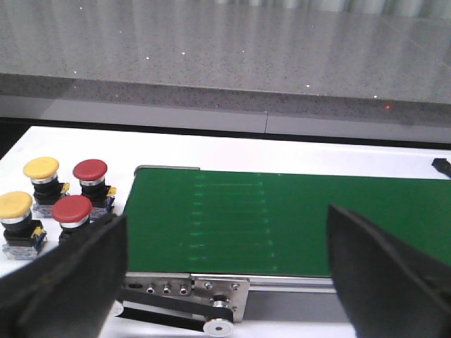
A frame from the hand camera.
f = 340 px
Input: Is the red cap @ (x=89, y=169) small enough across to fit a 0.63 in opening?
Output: No
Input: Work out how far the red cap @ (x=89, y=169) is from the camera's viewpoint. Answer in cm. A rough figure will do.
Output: Approximately 41 cm.
